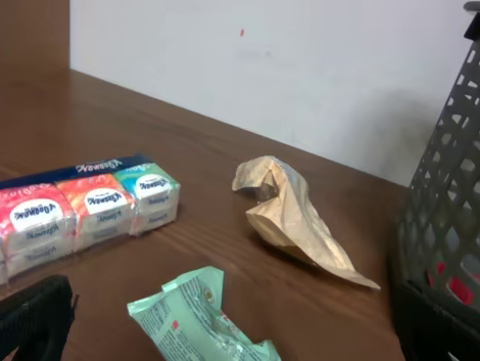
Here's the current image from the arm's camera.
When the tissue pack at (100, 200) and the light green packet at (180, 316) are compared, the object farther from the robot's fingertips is the tissue pack.
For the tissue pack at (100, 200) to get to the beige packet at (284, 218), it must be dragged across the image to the right.
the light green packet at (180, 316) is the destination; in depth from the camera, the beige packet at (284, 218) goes closer
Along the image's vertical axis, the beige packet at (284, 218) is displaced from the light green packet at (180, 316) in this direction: up.
